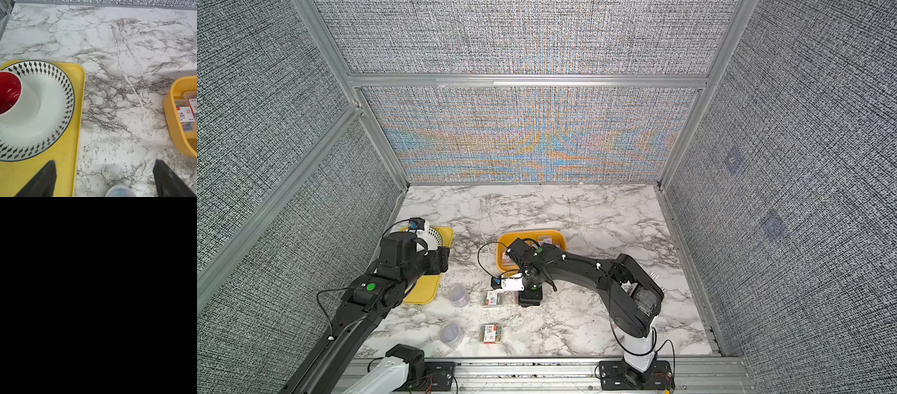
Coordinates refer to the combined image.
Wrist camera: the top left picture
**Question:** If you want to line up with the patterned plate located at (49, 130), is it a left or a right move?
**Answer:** Left

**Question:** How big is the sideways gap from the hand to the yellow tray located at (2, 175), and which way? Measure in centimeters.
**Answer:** 19.4 cm left

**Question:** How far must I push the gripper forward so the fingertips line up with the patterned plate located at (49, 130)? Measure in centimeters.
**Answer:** About 15.0 cm

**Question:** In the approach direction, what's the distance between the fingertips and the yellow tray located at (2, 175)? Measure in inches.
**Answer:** About 3.7 in

